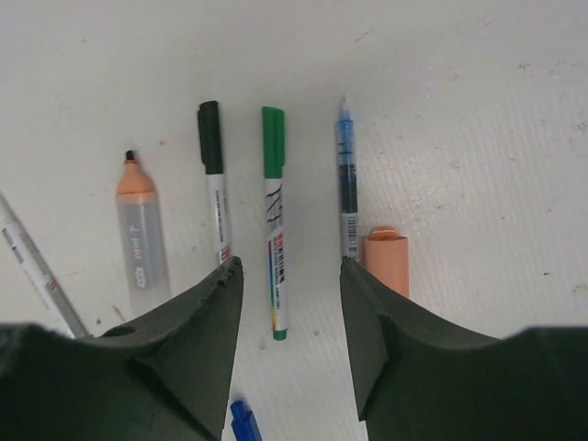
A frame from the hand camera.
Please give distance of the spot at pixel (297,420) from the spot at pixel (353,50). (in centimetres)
About 23.4 centimetres.

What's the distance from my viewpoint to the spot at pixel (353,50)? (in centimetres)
About 20.1 centimetres.

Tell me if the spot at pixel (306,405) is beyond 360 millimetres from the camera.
No.

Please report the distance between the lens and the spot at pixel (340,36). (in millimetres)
About 201 millimetres.

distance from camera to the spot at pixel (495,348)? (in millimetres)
About 41 millimetres.

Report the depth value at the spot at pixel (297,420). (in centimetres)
About 23.7 centimetres.

